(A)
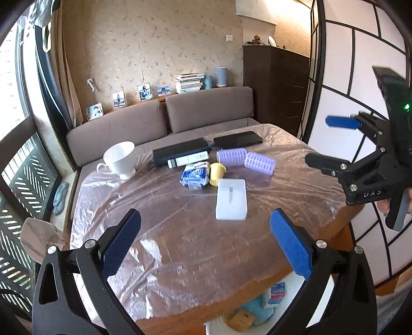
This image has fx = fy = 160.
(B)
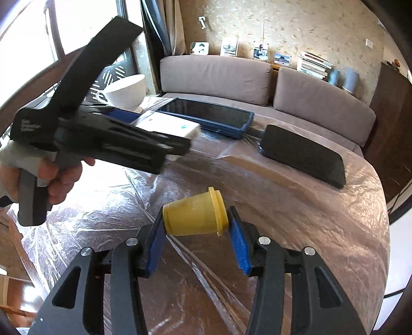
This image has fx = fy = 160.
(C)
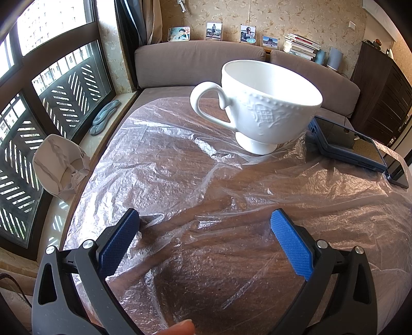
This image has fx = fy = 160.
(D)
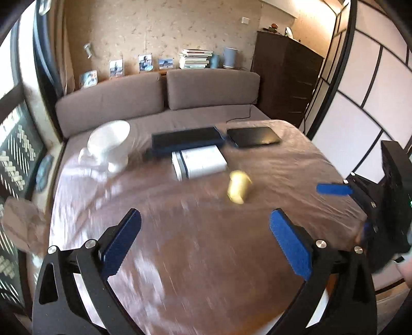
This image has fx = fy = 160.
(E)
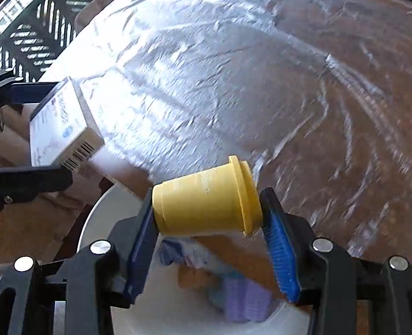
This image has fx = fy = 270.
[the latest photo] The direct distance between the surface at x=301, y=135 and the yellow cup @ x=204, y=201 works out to 110 mm.
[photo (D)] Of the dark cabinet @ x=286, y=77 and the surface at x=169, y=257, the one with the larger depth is the dark cabinet @ x=286, y=77.
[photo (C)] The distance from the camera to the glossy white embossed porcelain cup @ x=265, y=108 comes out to 83 mm.
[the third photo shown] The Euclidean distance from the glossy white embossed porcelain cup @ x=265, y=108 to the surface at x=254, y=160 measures 52 mm.
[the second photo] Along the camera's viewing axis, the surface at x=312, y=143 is 194 mm out.
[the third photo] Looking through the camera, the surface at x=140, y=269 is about 78 mm away.
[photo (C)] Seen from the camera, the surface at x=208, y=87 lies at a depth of 89 mm.
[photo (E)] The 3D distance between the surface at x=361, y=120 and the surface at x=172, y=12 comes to 267 mm.
